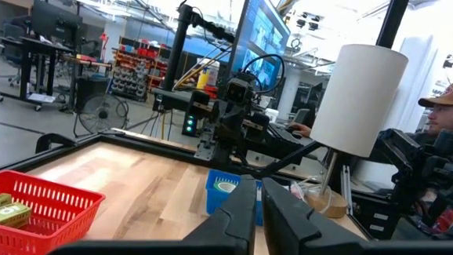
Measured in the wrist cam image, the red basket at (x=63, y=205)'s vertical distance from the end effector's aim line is 6.1 inches down.
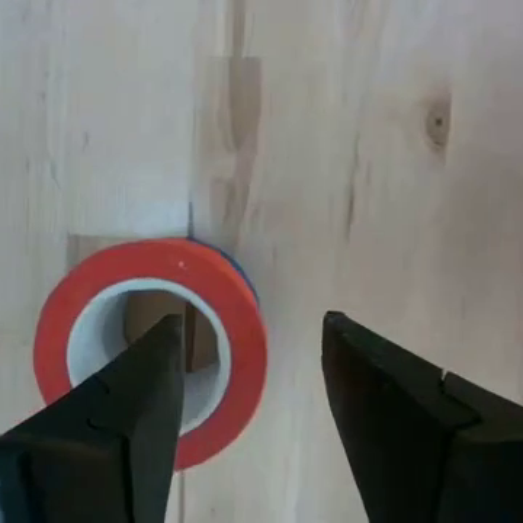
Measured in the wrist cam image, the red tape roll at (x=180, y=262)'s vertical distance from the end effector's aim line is 0.5 inches up.
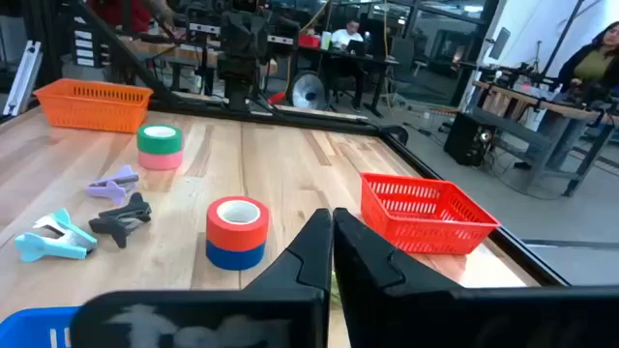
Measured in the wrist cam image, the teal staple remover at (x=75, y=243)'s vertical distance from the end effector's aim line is 4.2 inches down.
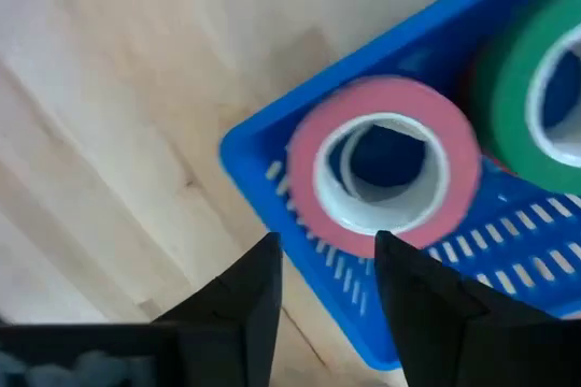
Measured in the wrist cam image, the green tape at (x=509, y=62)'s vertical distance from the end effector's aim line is 2.2 inches up.
